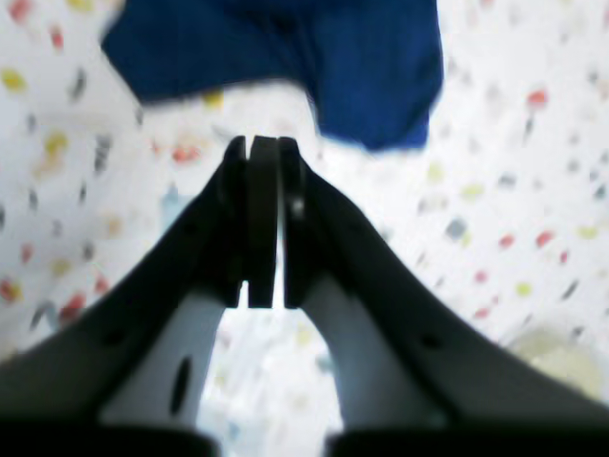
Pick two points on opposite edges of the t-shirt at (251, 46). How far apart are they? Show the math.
Physical span ~ 16.7 cm
Opposite edges: (103, 46), (439, 46)
Span in pixels = 439 - 103 = 336 px
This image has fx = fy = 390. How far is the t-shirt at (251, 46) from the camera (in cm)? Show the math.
Depth = focal length * physical span / span in pixels = 390 * 16.7 / 336 = 19.4 cm
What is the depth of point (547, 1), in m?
0.207
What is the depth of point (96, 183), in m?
0.206
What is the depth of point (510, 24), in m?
0.208
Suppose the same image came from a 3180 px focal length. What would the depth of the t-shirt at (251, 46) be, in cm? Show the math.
Depth = focal length * physical span / span in pixels = 3180 * 16.7 / 336 = 158.1 cm
